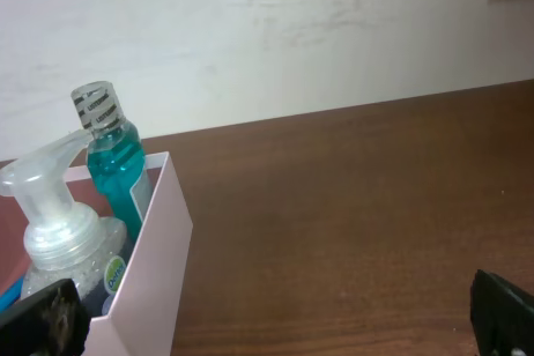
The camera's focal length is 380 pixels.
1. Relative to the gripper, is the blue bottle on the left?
Yes.
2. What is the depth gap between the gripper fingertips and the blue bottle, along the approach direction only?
19.2 centimeters.
